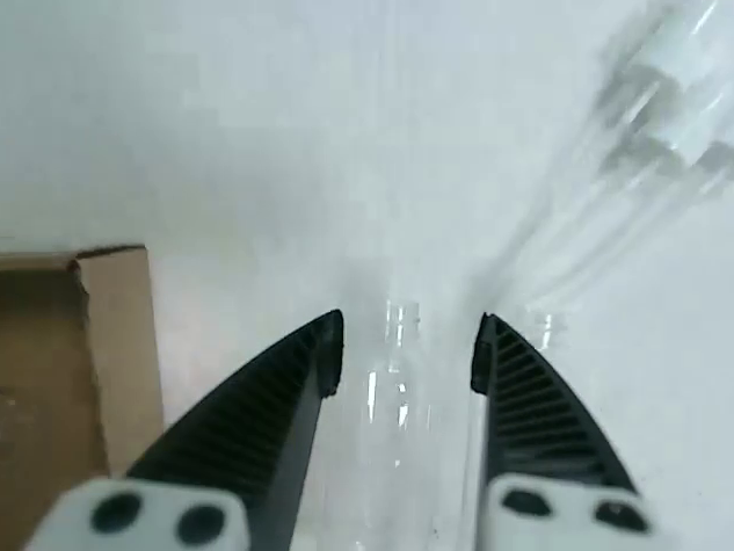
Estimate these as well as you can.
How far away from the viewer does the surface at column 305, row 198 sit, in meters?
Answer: 0.208 meters.
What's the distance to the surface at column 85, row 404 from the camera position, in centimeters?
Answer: Maybe 21.0 centimeters.
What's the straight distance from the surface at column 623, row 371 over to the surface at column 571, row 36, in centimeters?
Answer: About 13.7 centimeters apart.
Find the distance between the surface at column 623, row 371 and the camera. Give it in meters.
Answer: Somewhere near 0.211 meters.
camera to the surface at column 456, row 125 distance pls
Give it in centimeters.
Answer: Around 20.8 centimeters.
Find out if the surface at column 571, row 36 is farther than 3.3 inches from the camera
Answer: yes
